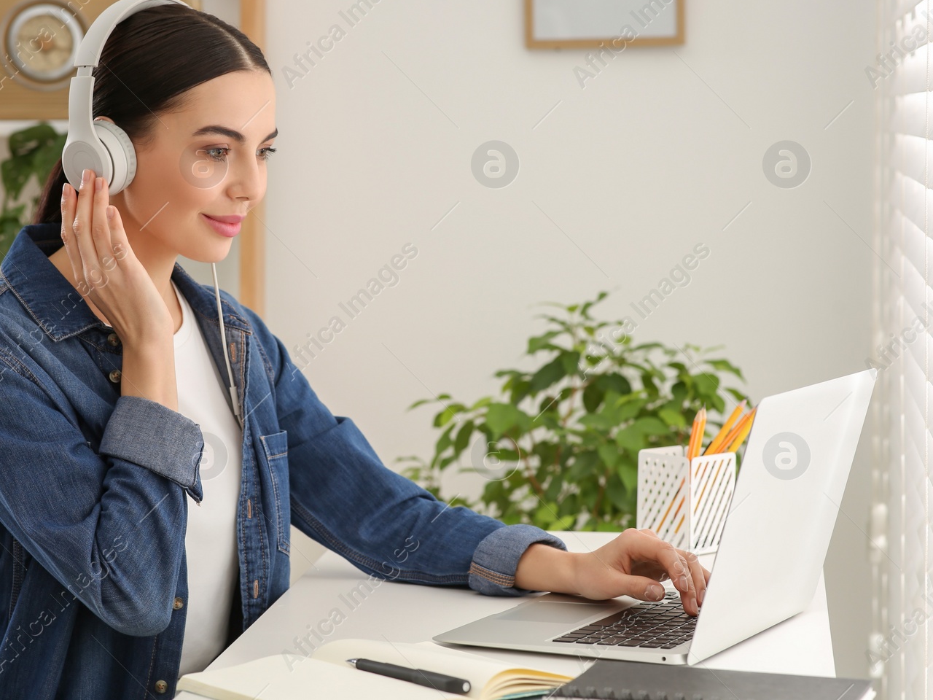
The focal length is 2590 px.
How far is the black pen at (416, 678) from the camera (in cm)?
213.1
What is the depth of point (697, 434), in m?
2.484
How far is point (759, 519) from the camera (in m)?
2.218
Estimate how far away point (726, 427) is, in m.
2.522
